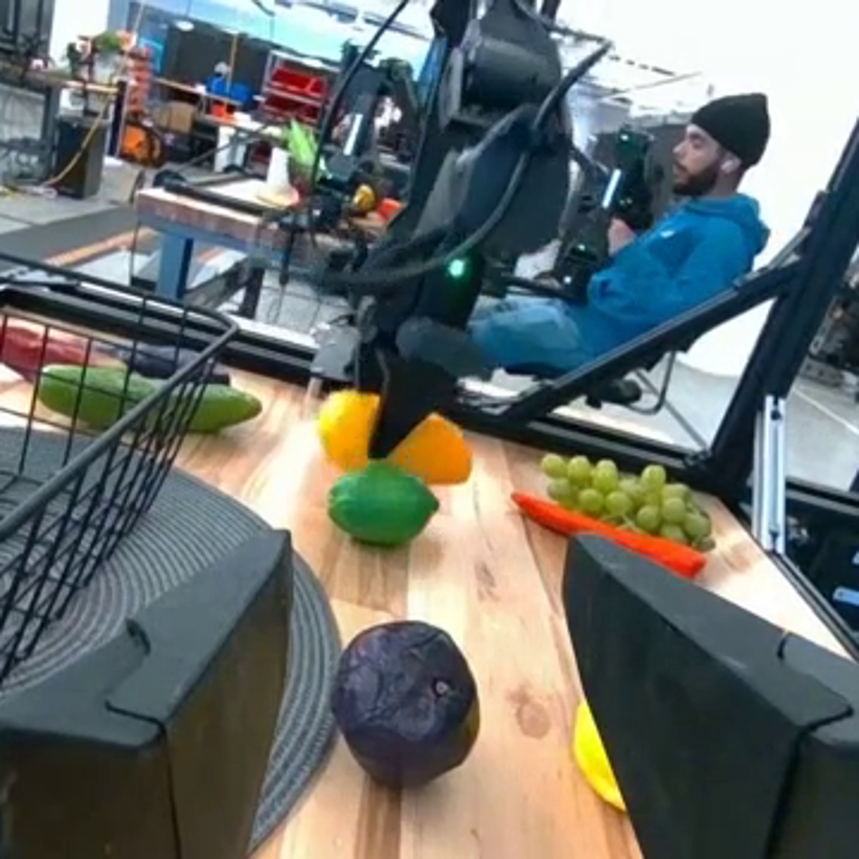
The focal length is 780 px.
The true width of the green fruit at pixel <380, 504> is 5.7 cm.
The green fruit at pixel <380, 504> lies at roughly 48.1 cm from the camera.
